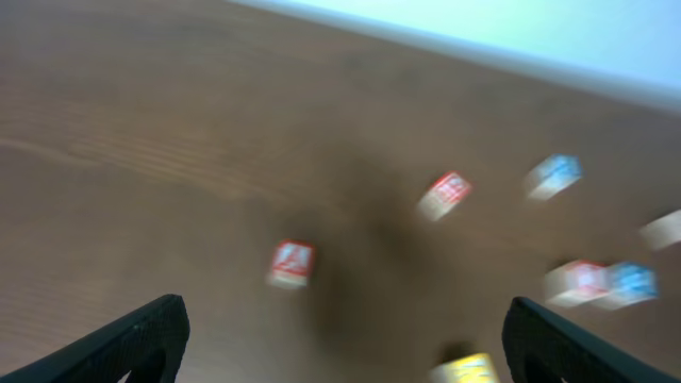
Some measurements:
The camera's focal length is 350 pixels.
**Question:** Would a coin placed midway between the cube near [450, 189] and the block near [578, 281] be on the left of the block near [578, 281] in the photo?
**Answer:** yes

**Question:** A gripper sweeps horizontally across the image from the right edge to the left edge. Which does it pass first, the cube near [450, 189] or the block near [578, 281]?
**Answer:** the block

